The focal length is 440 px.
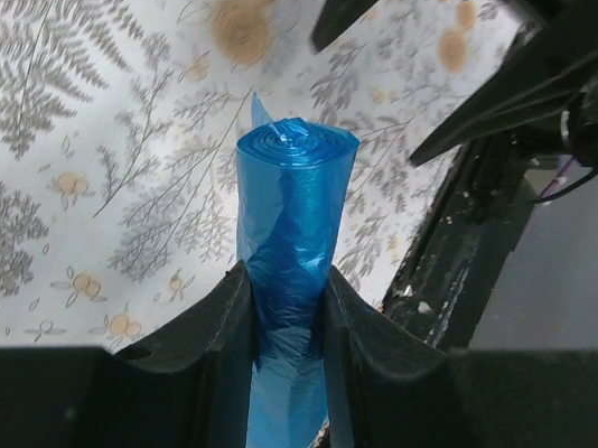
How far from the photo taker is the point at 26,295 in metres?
0.249

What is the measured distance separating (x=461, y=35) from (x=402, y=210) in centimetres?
18.2

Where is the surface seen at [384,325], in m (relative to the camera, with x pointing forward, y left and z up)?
(0.091, -0.018, -0.021)

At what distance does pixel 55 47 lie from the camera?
0.244m

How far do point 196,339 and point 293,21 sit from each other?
297 mm

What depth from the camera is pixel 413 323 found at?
431 mm

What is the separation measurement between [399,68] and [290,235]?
0.316 m

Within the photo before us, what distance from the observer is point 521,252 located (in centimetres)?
51.2

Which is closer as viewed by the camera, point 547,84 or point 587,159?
point 547,84

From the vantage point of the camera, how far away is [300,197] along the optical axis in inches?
4.28

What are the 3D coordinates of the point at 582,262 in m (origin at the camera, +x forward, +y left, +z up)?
(0.595, -0.385, -0.052)

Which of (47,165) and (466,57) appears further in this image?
(466,57)

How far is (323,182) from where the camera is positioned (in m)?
0.109

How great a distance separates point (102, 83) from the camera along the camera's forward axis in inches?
10.19

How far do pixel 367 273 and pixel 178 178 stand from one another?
0.186 metres

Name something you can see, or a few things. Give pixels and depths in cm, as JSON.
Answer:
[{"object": "roll", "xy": [291, 201], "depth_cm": 10.9}]

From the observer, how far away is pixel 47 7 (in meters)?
0.240

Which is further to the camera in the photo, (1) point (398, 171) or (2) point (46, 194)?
(1) point (398, 171)
